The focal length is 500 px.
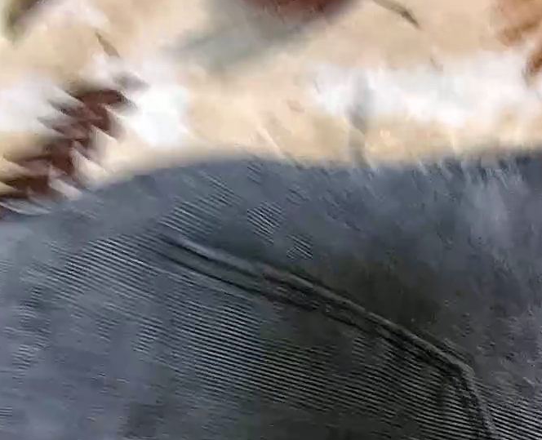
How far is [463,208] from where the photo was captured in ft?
0.49

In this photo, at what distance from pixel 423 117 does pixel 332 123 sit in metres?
0.04

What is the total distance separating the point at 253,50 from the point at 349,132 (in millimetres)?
84

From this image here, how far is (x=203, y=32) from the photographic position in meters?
0.28

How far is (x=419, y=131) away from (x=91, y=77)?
0.20 metres

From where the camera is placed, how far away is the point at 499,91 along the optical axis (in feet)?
0.60

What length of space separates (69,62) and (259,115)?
140mm

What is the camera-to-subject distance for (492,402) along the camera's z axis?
0.398 ft

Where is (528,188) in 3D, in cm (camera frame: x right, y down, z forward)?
(8.1, -1.5, 14.5)

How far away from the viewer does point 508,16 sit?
0.21m

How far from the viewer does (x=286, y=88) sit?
222mm

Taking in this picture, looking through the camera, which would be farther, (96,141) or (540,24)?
(96,141)

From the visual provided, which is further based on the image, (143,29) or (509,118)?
(143,29)

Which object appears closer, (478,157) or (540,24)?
(478,157)

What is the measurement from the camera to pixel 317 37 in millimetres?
236

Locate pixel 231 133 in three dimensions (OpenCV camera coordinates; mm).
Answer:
(-16, -38, 219)

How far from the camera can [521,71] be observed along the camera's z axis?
18.6 centimetres
